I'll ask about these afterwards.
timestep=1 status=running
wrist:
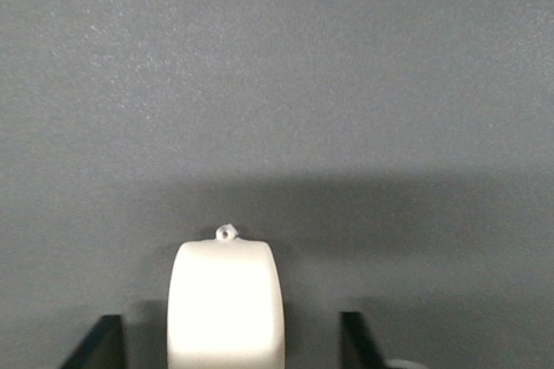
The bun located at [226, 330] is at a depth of 13.3 cm.
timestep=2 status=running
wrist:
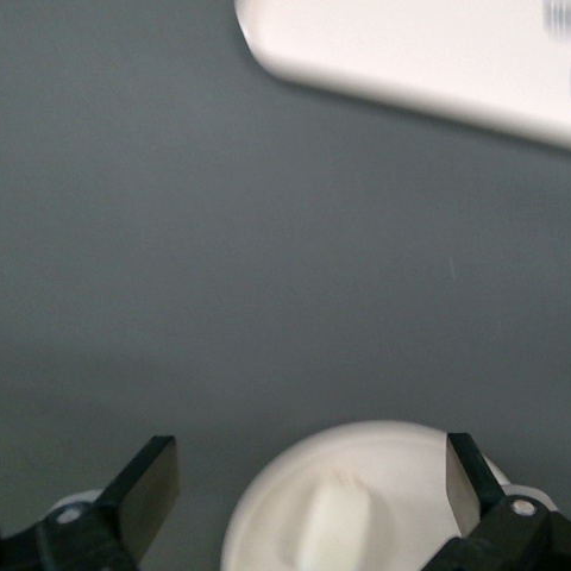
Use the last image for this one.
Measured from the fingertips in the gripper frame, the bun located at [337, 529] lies 0.7 cm to the right, 10.5 cm down and 12.6 cm forward.
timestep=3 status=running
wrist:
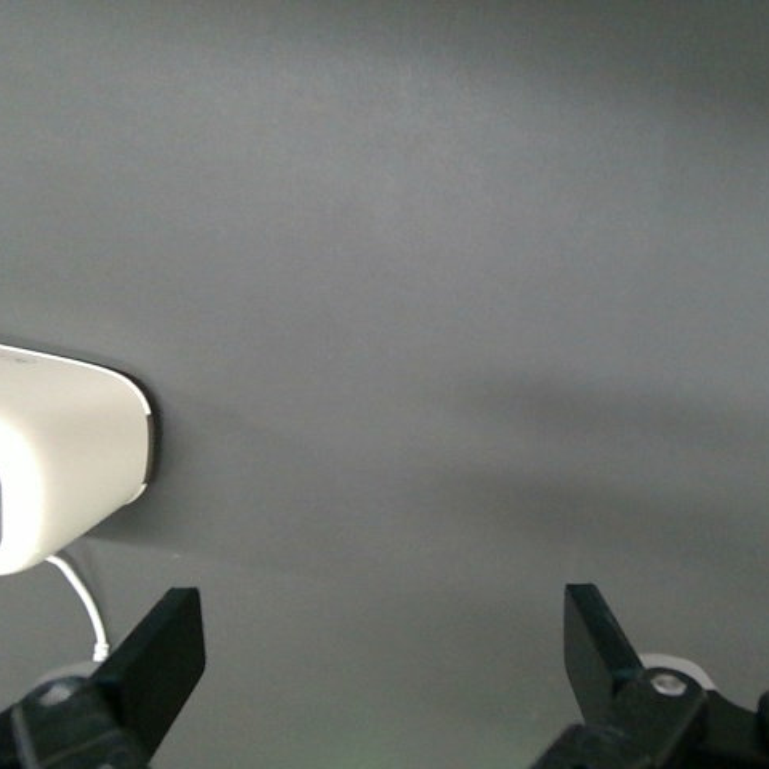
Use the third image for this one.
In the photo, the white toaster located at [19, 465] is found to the left of the gripper.
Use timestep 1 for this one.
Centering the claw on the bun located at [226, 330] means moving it 0.0 cm to the left and 2.0 cm up.
